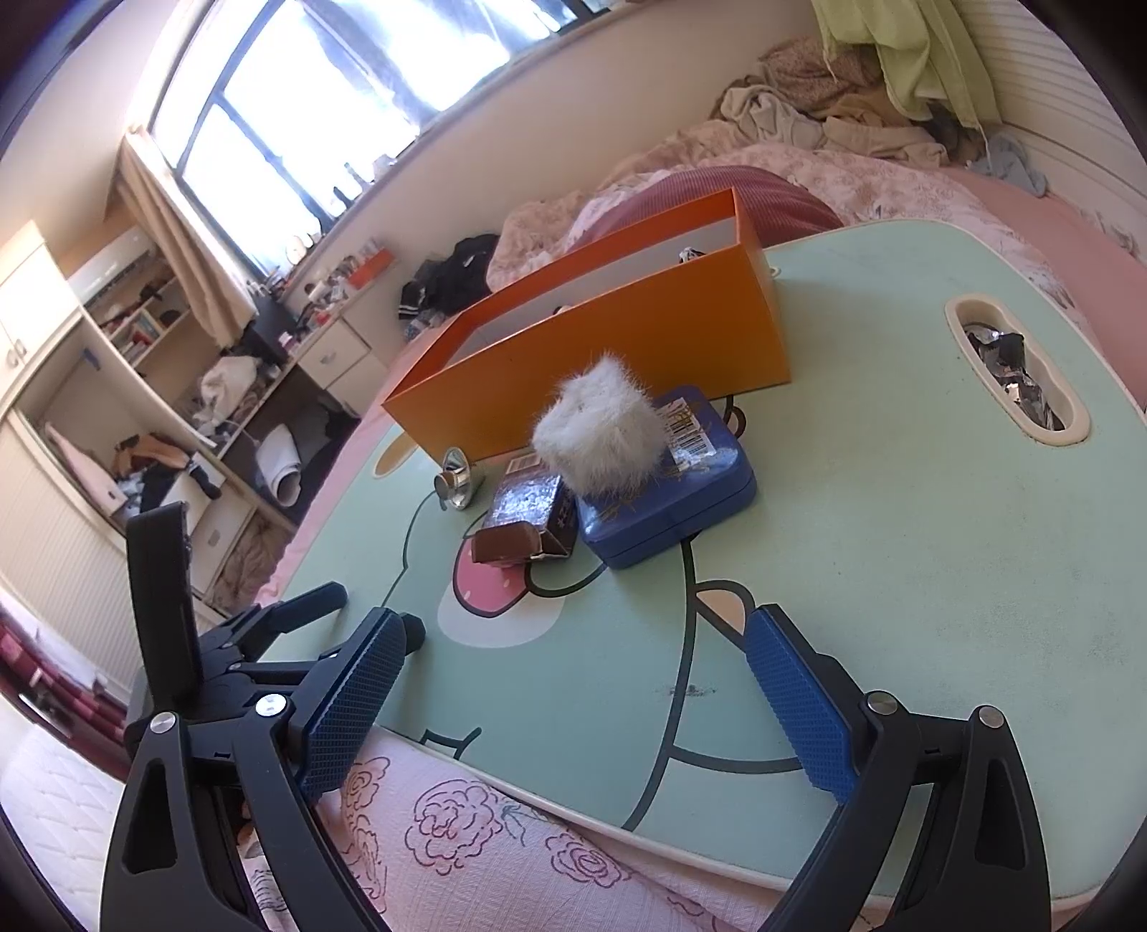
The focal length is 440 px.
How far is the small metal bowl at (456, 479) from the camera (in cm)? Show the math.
Actual span ≈ 3.8 cm
Opposite edges: (454, 447), (454, 509)
Span in the image = 509 - 447 = 62 px
Distance from the camera = focal length × actual span / span in the image = 440 × 3.8 / 62 = 27.0 cm
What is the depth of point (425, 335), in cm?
137.3
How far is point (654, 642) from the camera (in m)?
0.134
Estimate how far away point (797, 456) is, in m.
0.150
